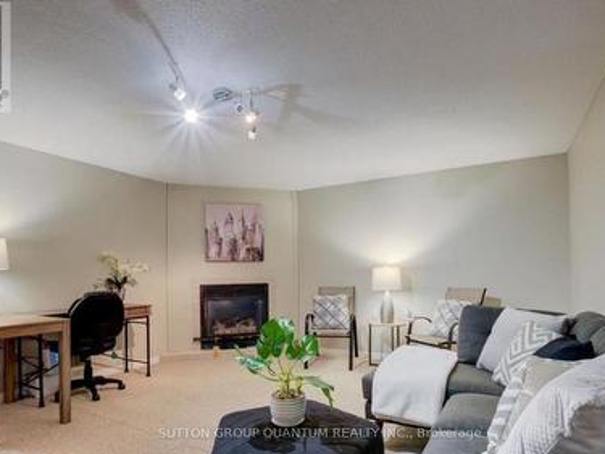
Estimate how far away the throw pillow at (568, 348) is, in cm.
188.6
